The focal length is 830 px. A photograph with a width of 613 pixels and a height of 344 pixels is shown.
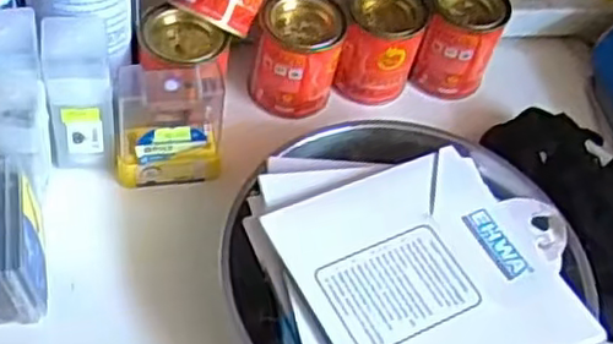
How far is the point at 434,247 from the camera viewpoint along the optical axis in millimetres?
437

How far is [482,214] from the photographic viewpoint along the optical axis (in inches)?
18.07

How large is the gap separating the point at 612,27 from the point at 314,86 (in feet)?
0.77

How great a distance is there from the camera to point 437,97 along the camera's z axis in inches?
23.03

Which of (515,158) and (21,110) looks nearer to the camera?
(21,110)

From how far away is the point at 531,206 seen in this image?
463mm

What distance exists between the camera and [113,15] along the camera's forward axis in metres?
0.46

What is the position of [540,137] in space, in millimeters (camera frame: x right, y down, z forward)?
(148, -22, 537)

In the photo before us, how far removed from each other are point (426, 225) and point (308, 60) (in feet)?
0.44

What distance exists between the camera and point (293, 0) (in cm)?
52.3

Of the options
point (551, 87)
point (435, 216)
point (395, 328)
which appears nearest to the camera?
point (395, 328)

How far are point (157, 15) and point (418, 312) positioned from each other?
23.8cm

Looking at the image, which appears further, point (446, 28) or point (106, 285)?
point (446, 28)

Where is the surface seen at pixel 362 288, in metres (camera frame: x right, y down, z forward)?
(0.027, 0.058, 0.415)

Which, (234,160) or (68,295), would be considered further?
(234,160)

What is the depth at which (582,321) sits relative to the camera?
431 millimetres

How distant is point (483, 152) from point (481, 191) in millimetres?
62

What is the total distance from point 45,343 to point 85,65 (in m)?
0.15

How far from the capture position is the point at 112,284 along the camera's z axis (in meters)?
0.46

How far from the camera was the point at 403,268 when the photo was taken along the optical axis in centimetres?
42.7

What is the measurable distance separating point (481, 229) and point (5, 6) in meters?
0.29

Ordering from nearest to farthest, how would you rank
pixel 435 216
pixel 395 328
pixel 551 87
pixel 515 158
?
pixel 395 328, pixel 435 216, pixel 515 158, pixel 551 87

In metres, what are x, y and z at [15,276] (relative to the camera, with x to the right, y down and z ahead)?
(-0.142, 0.051, 0.397)
